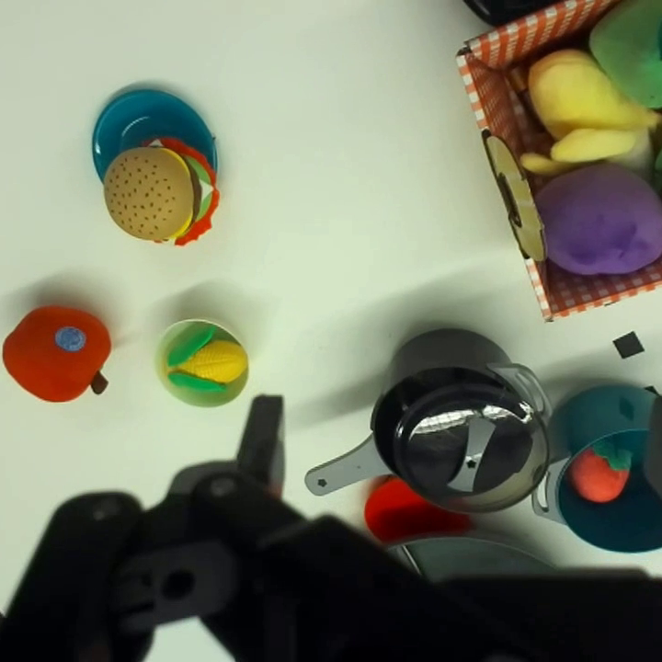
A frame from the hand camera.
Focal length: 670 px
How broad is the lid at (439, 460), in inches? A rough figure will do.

4 in

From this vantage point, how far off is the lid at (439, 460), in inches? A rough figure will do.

20 in

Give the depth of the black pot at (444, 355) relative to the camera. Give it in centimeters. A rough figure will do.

49 cm

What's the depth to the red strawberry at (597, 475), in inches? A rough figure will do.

21 in

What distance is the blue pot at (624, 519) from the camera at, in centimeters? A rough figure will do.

55 cm

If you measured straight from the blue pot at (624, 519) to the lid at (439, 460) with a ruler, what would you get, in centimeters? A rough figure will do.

18 cm

